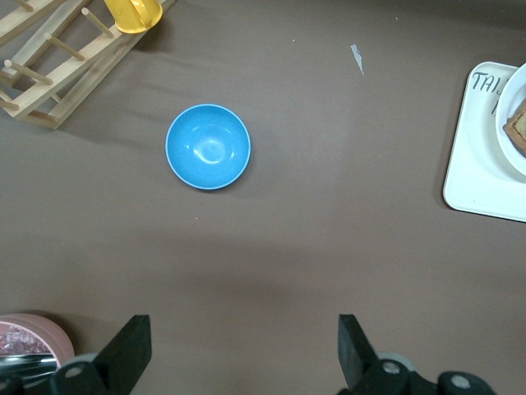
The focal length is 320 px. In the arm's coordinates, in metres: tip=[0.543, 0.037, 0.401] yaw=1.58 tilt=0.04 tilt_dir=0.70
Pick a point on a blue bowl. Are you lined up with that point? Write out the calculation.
Blue bowl: pixel (207, 139)
Spot straight below the gripper: (255, 209)
Offset right in the image ≈ -0.078 m
Offset up in the image ≈ 0.125 m
Image right, in the arm's axes = (cos(yaw), sin(yaw)) = (cos(1.58), sin(1.58)) = (-0.009, 1.000)
Image up, in the arm's axes = (-sin(yaw), cos(yaw)) = (-1.000, -0.009)
Move = offset right × image right + offset up × image up = -0.078 × (-0.009, 1.000) + 0.125 × (-1.000, -0.009) = (-0.124, -0.079) m
Target = tip + move = (0.543, 0.037) + (-0.124, -0.079) = (0.419, -0.042) m
Length of the move = √((-0.124)² + (-0.079)²) = 0.147 m
Lined up (within 0.02 m)? 0.147 ≥ 0.02, so no
